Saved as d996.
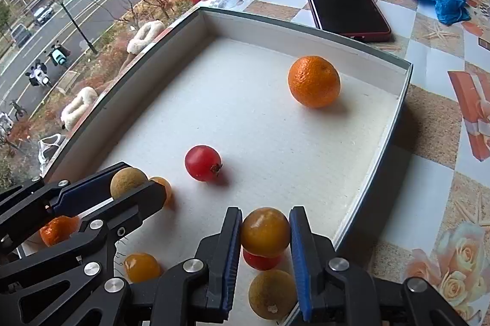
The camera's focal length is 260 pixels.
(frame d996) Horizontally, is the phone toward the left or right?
right
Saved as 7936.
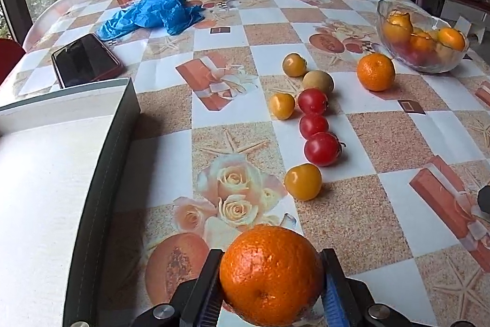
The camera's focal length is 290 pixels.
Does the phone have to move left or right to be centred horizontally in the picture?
right
